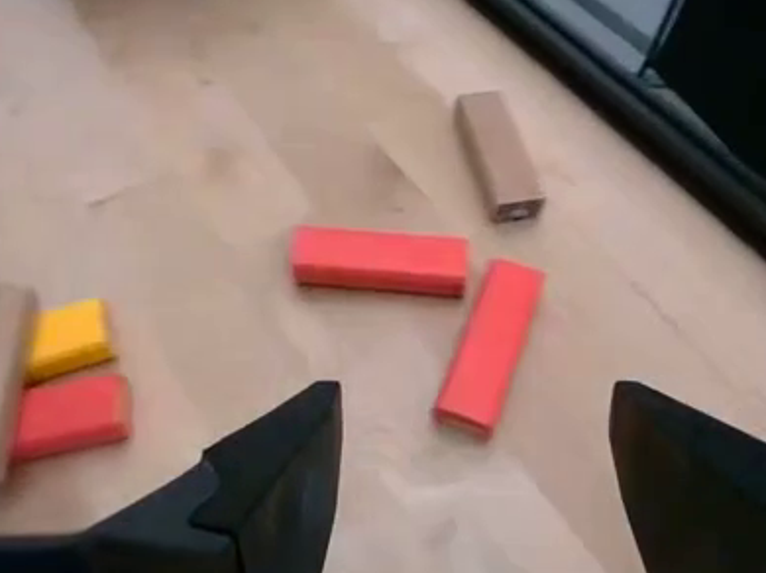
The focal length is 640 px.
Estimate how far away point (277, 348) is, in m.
0.266
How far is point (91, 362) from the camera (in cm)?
25.4
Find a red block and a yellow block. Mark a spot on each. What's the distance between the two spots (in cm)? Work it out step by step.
Red block: pixel (360, 260), depth ≈ 27.3 cm
Yellow block: pixel (73, 332), depth ≈ 25.0 cm
Difference in the image plane ≈ 11.6 cm
Depth difference = 27.3 - 25.0 = 2.3 cm
Distance = sqrt(difference in the image plane^2 + depth difference^2) = sqrt(11.6^2 + 2.3^2) = 11.8 cm
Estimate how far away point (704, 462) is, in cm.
7.5
